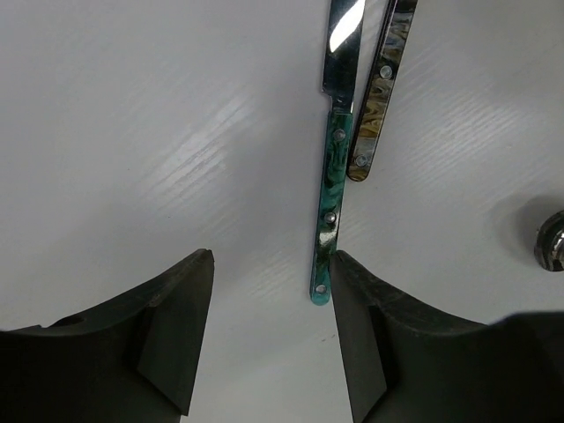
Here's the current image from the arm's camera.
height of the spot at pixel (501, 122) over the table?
Its height is 0.0 cm.

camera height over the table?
It's 19.0 cm up.

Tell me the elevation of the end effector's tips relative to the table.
The drop is 5.3 cm.

